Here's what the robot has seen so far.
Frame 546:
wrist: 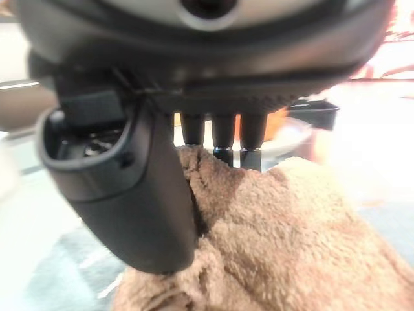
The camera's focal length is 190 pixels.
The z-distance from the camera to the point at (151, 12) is 3.9 cm.
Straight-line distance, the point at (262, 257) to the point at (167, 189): 4.7 cm.
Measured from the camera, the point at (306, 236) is 8.0 cm away.
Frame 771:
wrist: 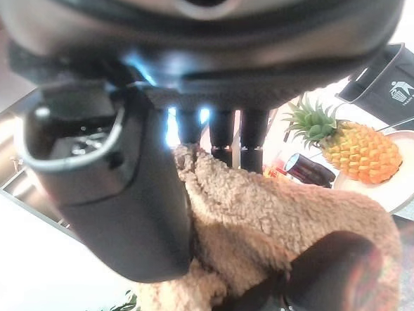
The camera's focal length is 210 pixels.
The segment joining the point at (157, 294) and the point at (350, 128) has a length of 40.9 cm.
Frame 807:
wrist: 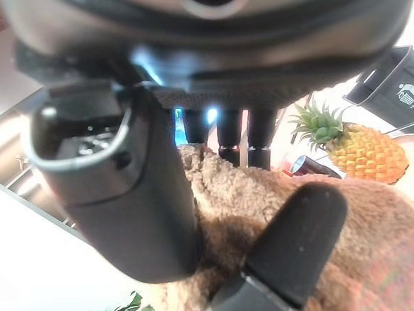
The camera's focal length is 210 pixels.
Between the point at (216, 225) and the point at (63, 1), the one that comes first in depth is the point at (63, 1).
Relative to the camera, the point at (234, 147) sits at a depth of 14.9 cm.
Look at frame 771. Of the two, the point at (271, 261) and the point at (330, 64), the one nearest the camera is the point at (330, 64).
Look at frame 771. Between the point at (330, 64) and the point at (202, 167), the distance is 6.3 cm.
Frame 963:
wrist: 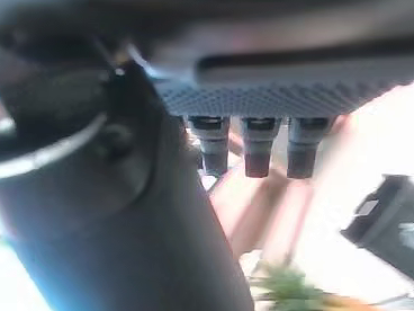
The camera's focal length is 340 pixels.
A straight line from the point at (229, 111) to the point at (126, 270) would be 4.2 cm long.
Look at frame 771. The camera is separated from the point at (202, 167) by 10.0 cm.
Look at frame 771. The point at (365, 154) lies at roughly 35.4 cm from the camera.
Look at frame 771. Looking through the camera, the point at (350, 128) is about 37.0 cm away.
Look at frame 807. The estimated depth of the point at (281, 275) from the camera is 7.9 cm.
